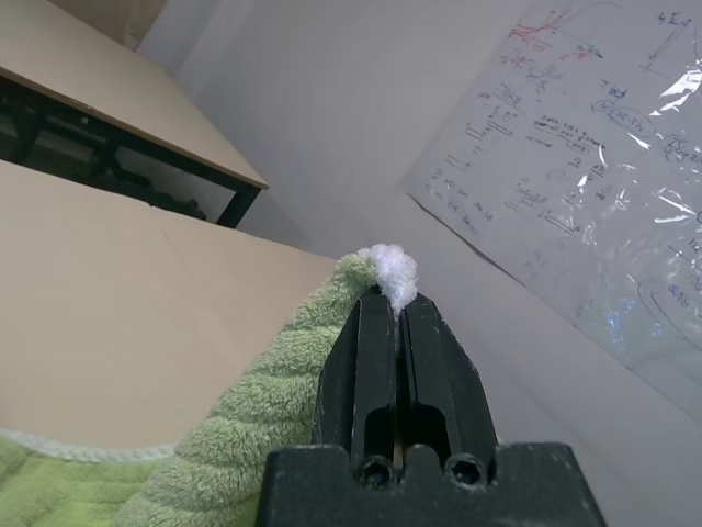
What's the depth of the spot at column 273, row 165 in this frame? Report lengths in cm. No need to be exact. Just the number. 214
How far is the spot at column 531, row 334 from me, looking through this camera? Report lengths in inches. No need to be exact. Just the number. 53
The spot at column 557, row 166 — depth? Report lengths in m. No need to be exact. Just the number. 1.38
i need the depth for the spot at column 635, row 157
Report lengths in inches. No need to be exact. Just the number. 50
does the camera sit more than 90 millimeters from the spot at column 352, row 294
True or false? True
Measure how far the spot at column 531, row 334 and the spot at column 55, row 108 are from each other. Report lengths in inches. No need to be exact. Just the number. 56
